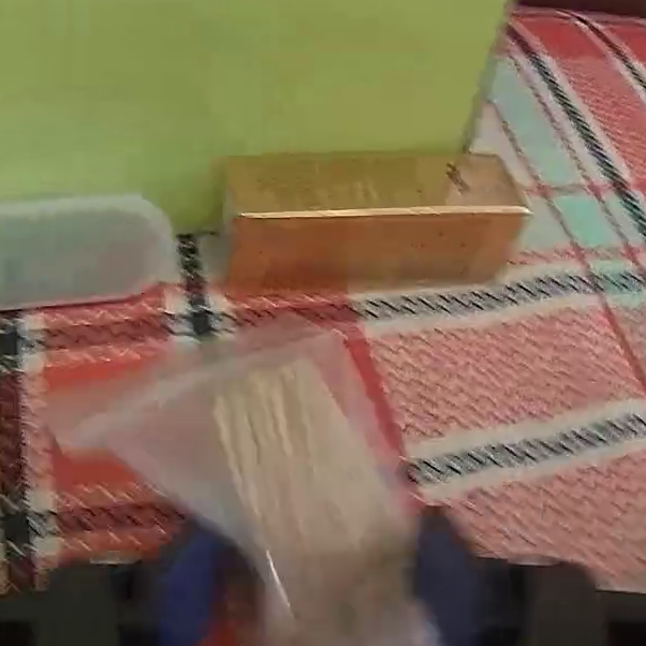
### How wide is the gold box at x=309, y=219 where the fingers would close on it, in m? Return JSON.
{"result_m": 0.036}

